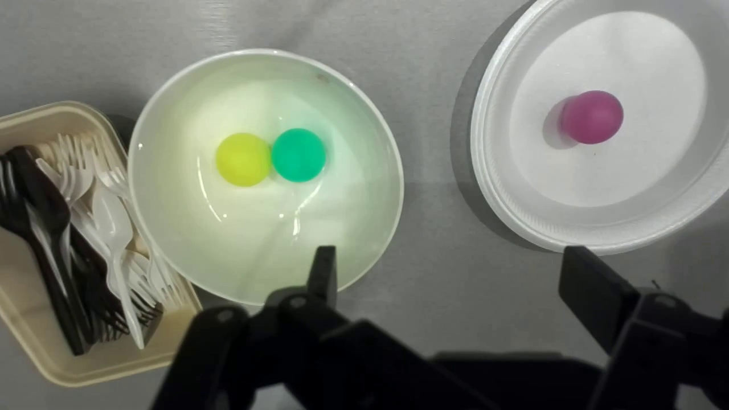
90 millimetres wide hole, the yellow ball seen at (244, 151) pass or not
(Y/N) Y
How wide must the gripper open to fit around the green ball seen at (297, 150)? 39 millimetres
